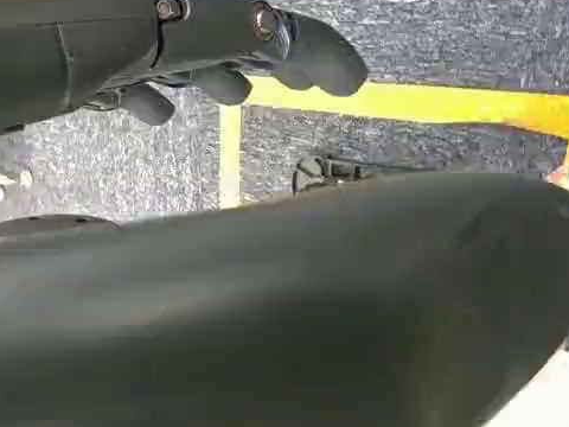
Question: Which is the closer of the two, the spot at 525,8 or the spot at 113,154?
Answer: spot at 525,8

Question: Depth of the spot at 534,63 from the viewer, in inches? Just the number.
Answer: 22.6

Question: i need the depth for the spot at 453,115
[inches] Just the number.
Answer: 25.1

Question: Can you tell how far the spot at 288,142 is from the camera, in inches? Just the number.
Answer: 31.2

